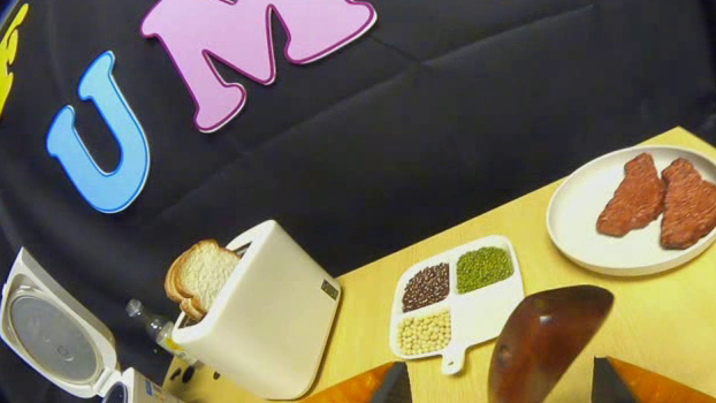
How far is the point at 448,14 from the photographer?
1.586ft

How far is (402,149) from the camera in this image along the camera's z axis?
58.9 cm

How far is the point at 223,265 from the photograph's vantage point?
17.44 inches

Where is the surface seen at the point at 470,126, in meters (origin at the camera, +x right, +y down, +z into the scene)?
(0.175, -0.139, 0.559)

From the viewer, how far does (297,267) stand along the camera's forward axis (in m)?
0.50

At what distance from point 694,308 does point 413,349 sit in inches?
10.66

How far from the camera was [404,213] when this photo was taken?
64.0 centimetres

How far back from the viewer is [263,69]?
0.55m

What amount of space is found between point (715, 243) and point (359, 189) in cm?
52.4

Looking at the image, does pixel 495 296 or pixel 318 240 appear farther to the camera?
pixel 318 240

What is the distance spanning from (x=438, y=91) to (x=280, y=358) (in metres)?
0.48

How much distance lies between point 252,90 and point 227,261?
1.009 ft

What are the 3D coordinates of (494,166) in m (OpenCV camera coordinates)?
(0.227, -0.069, 0.585)

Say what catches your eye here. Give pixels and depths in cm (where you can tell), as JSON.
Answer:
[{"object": "white plate", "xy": [586, 220], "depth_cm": 34.4}, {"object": "wooden spoon", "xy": [530, 382]}, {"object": "white toaster", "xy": [265, 325], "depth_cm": 40.3}]

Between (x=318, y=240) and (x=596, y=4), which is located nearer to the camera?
(x=596, y=4)

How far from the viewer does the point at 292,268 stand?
1.607 feet

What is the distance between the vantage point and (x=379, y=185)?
62.2 cm

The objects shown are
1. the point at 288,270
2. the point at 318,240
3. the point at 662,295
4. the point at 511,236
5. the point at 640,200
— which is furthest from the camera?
the point at 318,240
